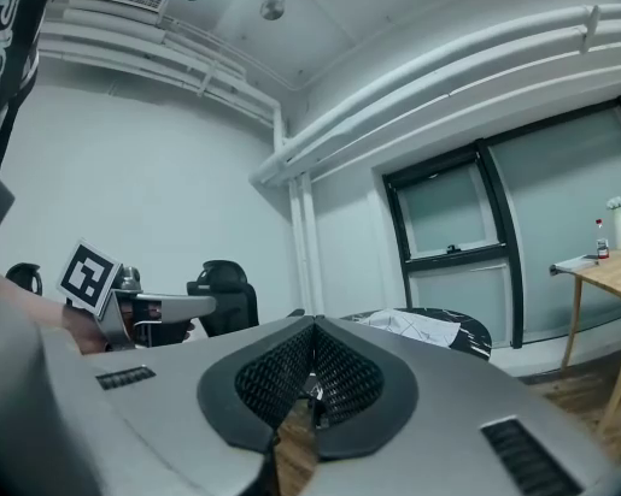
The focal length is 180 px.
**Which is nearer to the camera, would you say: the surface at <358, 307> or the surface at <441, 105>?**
Should be the surface at <441, 105>.

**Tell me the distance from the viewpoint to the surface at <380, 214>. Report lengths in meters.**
The surface at <380, 214> sits about 1.38 m away.

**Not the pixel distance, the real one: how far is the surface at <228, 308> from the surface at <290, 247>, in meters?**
I'd say 1.26 m.

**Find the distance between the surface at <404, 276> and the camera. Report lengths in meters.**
Its depth is about 1.51 m.

